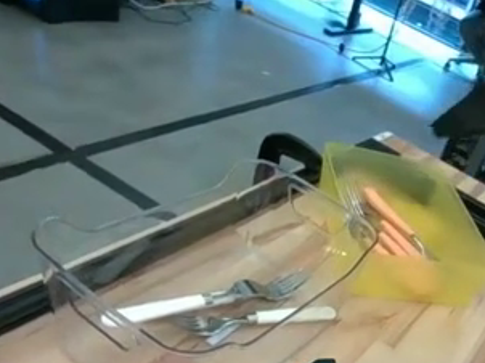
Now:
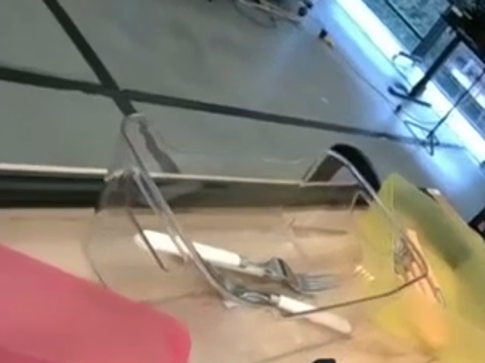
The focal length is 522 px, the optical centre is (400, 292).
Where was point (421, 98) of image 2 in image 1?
[360, 27]
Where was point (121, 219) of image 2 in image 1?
[72, 314]
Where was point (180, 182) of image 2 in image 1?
[125, 248]
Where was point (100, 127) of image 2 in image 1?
[71, 195]
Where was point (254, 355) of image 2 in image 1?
out of view
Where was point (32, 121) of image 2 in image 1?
[9, 215]
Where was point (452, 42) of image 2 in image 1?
out of view
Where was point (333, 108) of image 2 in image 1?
[278, 76]
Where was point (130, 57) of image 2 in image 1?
[68, 113]
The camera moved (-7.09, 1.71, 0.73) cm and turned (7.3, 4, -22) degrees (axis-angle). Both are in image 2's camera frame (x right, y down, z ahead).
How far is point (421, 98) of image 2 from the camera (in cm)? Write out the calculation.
Match in image 1: (360, 27)
Lens distortion: small
Corrected for the turn = (360, 27) rotated by (-7.3, -4, 22) degrees = (412, 102)
Shift in x = 412 − 421 = -9 px, too small to triangulate
Estimated depth ≈ 484.0 cm
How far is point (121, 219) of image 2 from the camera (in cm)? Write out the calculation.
Match in image 1: (72, 314)
Lens distortion: small
Corrected for the turn = (72, 314) rotated by (-7.3, -4, 22) degrees = (24, 244)
Shift in x = 24 − 121 = -97 px
Pixels from centre = 24 − 400 = -376 px
Depth = (focal length × move right − pixels from centre × move ahead) ÷ shift = (522 × (-7.09) − (-376) × 0.73) ÷ (-97) = (-3700.98 − (-274.48)) ÷ (-97) = -3426.5 ÷ (-97) = 35.3 cm
